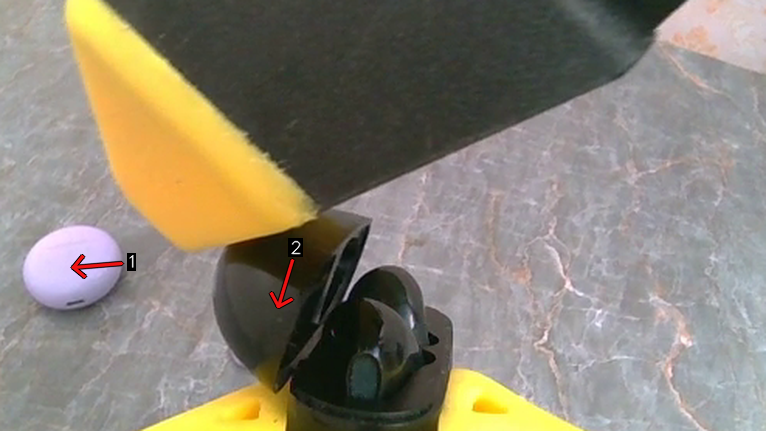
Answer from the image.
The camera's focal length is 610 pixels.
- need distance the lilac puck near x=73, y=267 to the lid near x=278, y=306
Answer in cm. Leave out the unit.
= 28.1
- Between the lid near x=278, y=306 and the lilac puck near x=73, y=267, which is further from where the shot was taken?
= lilac puck
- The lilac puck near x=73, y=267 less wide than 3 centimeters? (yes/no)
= no
